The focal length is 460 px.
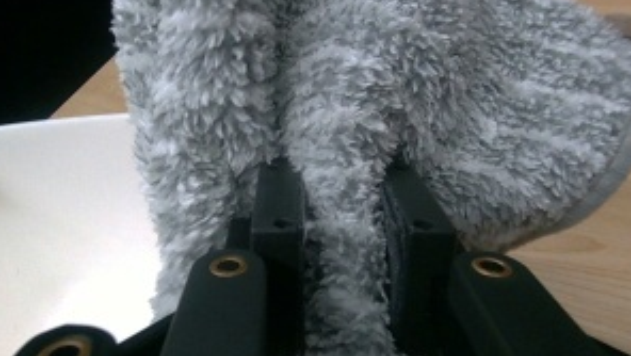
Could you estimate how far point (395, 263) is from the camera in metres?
0.083

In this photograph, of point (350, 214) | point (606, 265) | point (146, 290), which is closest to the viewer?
point (350, 214)

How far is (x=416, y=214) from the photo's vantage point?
0.268 ft

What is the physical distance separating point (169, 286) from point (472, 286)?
60mm

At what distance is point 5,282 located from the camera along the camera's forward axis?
0.286m

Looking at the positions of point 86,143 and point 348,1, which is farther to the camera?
point 86,143

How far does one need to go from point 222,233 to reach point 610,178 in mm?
92

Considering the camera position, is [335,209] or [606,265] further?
[606,265]

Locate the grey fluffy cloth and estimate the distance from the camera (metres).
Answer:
(391,79), 0.099 metres

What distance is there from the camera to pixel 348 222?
0.090 metres

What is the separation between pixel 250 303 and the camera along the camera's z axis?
0.063m

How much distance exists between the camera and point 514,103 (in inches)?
4.79

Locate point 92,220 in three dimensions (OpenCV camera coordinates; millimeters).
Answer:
(-137, 26, 276)

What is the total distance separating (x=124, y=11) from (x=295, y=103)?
0.049 m

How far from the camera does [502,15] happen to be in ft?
0.415

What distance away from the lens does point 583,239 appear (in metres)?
0.239

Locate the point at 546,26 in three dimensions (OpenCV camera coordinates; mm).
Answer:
(63, -42, 131)
